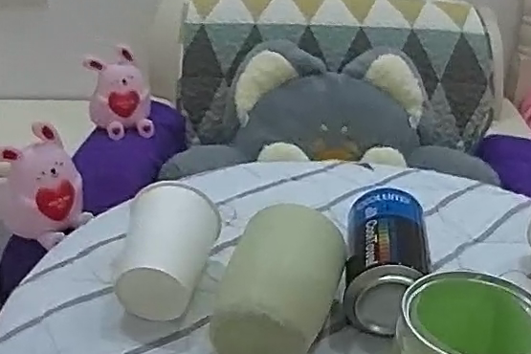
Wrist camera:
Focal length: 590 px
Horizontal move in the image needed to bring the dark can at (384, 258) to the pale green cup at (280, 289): left.
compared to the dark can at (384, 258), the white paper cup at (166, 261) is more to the left in this shot.
